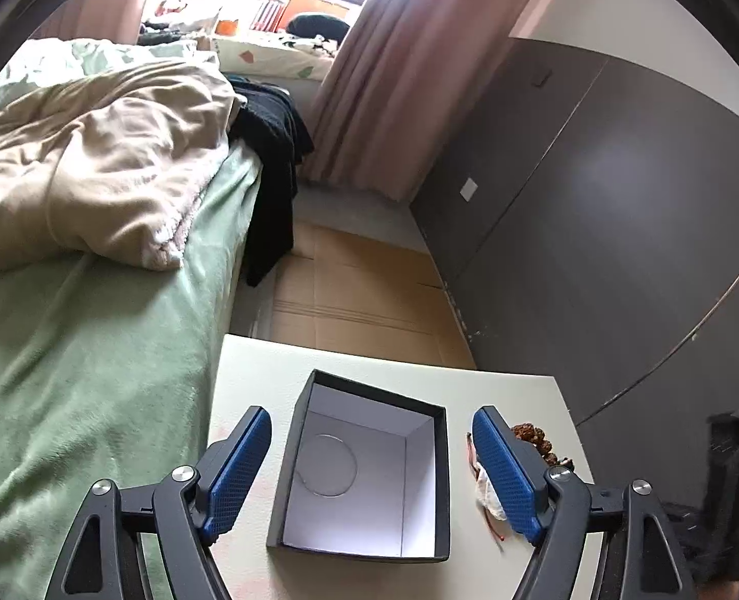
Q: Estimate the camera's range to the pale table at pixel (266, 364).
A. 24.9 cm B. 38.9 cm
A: A
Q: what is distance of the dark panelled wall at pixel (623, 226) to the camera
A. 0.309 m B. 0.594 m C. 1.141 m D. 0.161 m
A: B
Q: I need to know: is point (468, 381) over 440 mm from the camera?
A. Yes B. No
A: B
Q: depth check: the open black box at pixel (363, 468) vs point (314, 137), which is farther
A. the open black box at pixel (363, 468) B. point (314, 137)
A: B
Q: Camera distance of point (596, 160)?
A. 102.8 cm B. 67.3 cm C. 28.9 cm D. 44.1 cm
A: B
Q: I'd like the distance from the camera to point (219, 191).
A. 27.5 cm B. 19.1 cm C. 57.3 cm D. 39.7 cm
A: D
